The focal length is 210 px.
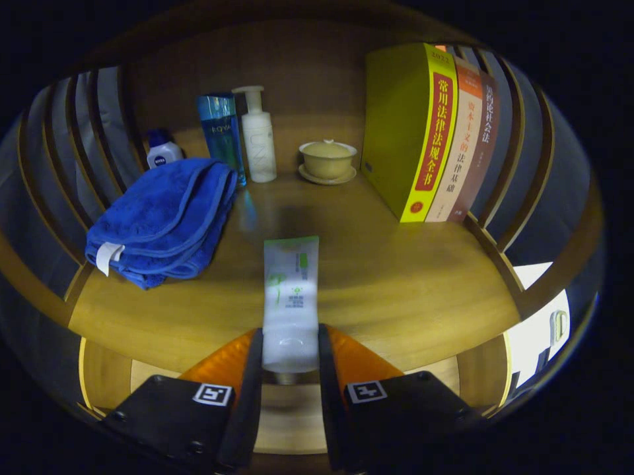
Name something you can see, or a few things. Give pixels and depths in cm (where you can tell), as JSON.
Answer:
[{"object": "tube", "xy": [291, 296]}, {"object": "countertop", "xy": [403, 290], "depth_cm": 19.2}]

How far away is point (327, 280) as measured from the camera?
0.203 metres

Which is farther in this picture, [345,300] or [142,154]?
[142,154]

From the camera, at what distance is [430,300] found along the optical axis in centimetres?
18.1

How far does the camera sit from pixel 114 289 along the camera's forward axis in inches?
6.53

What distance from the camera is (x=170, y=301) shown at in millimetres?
169

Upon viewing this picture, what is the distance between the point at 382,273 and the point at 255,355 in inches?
6.02

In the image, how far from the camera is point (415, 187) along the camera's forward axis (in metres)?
0.233

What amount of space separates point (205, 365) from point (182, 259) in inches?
5.47

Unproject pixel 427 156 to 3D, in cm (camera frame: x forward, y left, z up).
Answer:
(20.1, -12.9, 10.4)

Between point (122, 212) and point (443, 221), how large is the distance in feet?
1.454

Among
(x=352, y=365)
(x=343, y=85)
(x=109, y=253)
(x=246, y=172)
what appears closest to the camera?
(x=352, y=365)

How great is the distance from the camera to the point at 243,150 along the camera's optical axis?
1.101 ft

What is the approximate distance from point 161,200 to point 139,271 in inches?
3.70

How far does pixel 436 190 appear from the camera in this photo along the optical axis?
239mm

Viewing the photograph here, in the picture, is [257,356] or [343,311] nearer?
[257,356]

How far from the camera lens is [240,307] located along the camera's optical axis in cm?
17.4

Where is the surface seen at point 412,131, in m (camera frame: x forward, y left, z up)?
(0.200, -0.116, 0.140)
